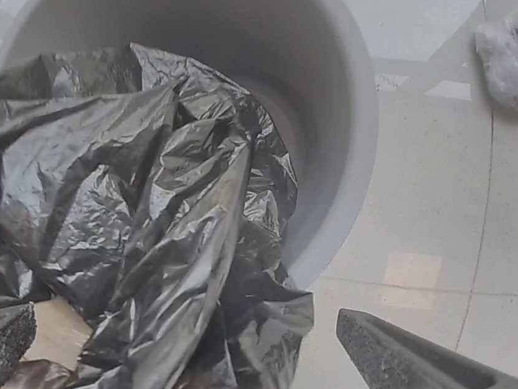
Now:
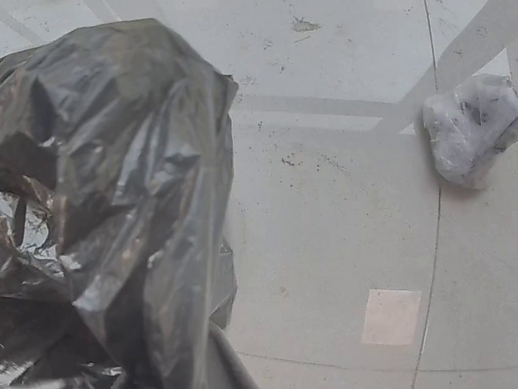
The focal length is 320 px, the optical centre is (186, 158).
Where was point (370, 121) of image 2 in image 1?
[425, 46]
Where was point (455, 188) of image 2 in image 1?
[507, 112]
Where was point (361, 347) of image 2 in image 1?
[421, 268]
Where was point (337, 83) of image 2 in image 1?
[392, 9]
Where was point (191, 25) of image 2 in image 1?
out of view
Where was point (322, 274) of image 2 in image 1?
[384, 193]
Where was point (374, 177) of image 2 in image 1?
[430, 99]
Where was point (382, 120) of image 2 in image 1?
[437, 46]
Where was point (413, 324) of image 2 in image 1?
[470, 245]
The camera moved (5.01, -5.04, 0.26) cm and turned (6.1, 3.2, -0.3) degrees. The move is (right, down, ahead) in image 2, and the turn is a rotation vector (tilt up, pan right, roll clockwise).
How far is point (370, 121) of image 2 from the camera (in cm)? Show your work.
In image 1: (425, 46)
Lens distortion: too large to triangulate
Depth: about 31.9 cm
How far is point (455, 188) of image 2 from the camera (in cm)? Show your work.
In image 1: (507, 112)
Lens distortion: too large to triangulate
Depth: about 28.1 cm
